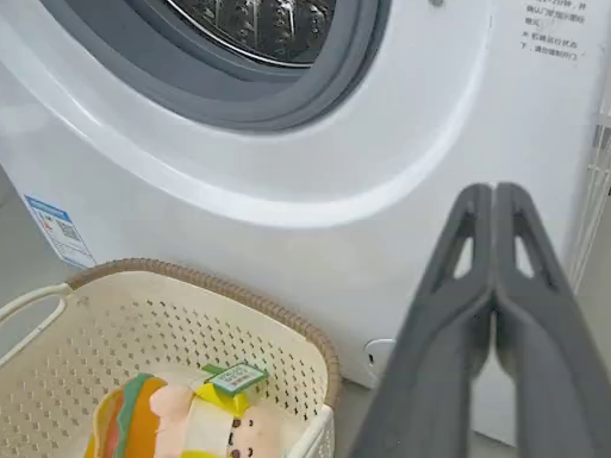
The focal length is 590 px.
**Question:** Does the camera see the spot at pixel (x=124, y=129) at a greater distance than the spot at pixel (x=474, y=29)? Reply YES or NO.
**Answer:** YES

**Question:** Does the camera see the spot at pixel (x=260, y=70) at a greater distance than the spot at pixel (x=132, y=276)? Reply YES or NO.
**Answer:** NO

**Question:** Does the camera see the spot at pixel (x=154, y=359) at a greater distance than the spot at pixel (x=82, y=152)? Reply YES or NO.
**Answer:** YES

